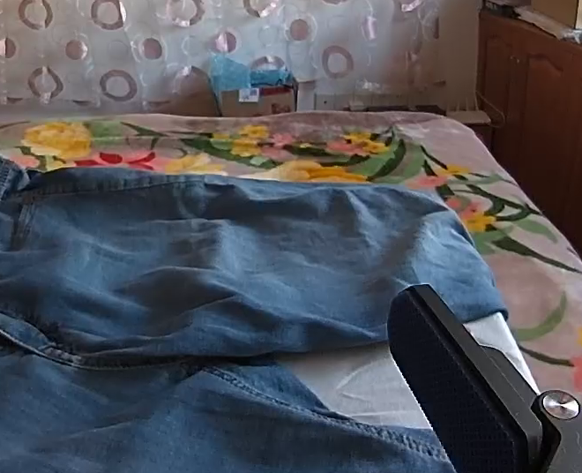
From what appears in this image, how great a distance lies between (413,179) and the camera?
1.270m

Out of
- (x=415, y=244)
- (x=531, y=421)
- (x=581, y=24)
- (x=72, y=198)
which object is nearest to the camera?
(x=531, y=421)

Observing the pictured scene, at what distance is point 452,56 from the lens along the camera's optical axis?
223.4cm

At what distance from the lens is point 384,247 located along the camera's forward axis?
1.176ft

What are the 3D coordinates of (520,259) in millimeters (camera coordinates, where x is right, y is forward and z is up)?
(401, 923, -51)

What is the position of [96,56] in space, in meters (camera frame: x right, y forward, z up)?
(-0.795, 2.151, 0.741)

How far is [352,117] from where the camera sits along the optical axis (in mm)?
1700

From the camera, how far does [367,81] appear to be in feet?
7.415

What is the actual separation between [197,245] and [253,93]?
181.7 centimetres

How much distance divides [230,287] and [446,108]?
86.86 inches

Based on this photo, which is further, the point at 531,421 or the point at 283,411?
the point at 283,411

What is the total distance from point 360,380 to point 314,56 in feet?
6.885

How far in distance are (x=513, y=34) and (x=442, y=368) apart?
7.063ft

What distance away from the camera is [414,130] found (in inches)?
63.44

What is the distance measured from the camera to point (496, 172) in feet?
4.279

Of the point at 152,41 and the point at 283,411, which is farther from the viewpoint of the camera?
the point at 152,41

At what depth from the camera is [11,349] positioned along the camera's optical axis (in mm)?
287

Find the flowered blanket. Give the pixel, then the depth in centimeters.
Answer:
[253, 150], 142.1 centimeters
